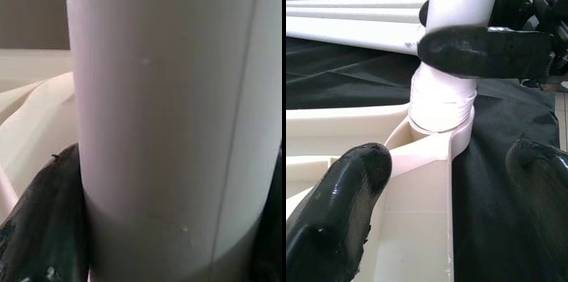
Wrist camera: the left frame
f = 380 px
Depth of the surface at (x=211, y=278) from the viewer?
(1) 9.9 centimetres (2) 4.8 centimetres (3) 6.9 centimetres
(3)
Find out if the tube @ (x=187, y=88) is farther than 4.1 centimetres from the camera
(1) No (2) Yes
(2)
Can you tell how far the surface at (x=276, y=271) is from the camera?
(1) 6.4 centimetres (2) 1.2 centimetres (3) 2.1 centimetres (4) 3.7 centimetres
(1)
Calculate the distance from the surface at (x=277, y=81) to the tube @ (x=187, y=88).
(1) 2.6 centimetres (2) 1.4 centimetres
(2)
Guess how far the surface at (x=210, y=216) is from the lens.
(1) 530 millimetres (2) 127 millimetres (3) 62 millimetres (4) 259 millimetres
(3)
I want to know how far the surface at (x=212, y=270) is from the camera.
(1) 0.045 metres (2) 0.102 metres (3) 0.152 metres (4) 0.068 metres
(4)
